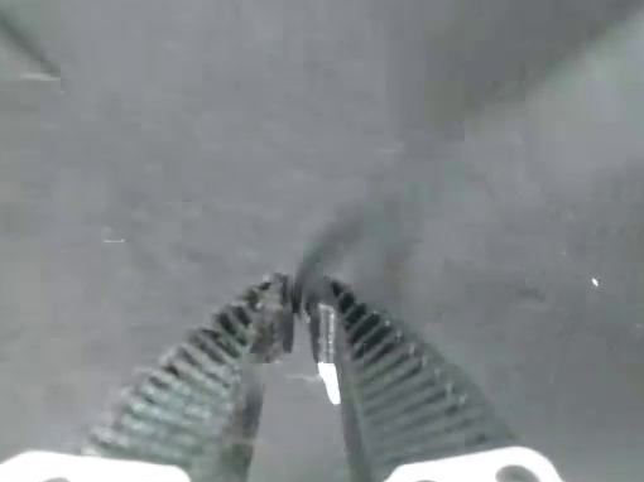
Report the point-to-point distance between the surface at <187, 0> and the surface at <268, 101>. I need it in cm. 3.3 centimetres
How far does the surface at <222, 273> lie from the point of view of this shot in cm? Estimated at 18.6 centimetres.
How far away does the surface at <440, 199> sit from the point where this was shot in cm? Close to 17.0 centimetres.
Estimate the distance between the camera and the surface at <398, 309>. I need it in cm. I'd estimate 18.8 centimetres.
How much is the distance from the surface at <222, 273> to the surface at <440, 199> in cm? 7.3 centimetres or so.
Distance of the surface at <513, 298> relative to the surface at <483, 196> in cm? approx 3.7 centimetres
